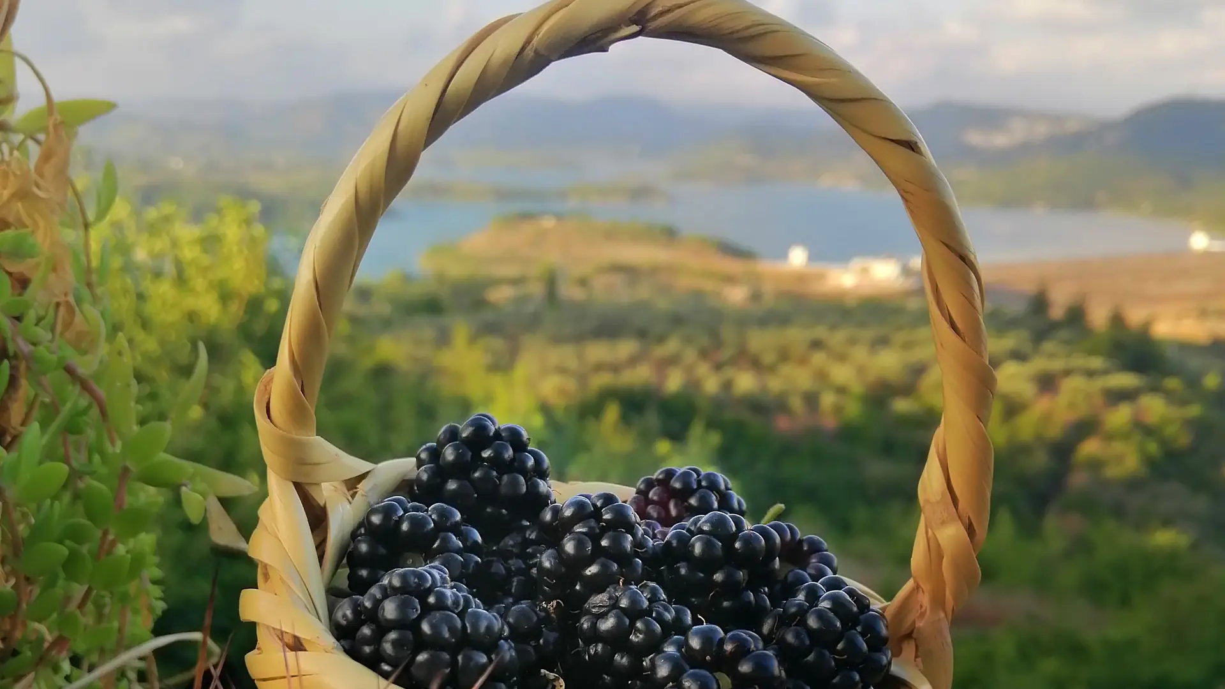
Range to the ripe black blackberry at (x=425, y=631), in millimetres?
roughly 152 millimetres
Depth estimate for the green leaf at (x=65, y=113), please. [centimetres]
roughly 15.4 centimetres
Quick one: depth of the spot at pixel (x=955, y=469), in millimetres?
roughly 165 millimetres
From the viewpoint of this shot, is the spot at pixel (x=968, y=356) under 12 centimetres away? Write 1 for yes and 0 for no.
0
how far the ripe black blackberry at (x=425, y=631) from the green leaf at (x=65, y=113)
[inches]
roughly 3.2 inches
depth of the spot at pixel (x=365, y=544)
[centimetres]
roughly 16.8 centimetres
